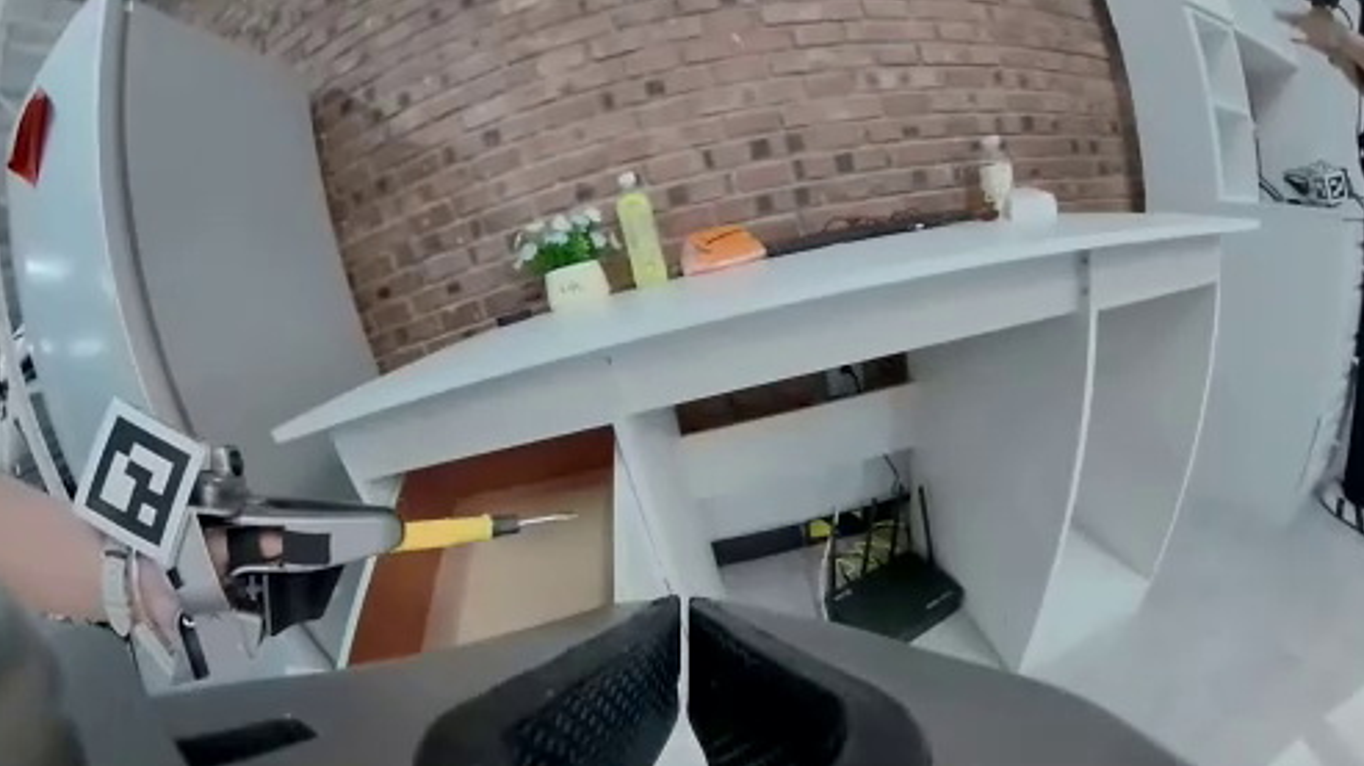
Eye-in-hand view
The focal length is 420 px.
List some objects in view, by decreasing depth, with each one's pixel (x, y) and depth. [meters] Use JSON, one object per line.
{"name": "white shelf", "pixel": [784, 582], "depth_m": 0.944}
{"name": "white shelf", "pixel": [734, 460], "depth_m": 0.841}
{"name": "white flower pot", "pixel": [576, 286], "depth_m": 0.777}
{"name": "black router", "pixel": [900, 593], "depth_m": 0.773}
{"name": "orange tissue pack", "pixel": [731, 244], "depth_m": 0.764}
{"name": "yellow-green bottle", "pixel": [634, 208], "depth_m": 0.742}
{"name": "white bottle", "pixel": [997, 170], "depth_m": 0.713}

